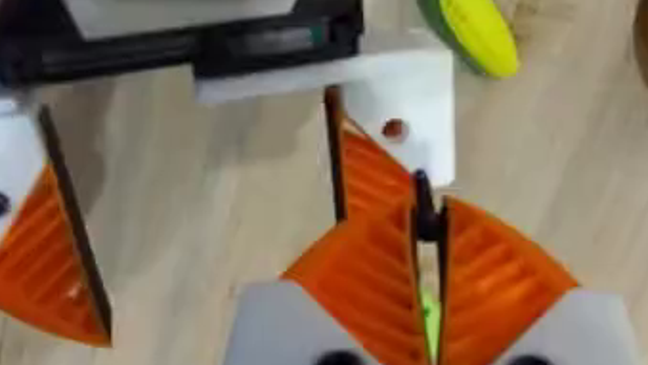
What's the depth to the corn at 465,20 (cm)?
39.9 centimeters
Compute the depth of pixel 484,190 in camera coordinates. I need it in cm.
48.5 centimeters
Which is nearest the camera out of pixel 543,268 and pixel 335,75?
pixel 543,268
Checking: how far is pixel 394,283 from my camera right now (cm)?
16.8 centimeters
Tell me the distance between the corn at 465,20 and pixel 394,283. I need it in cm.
26.8 centimeters
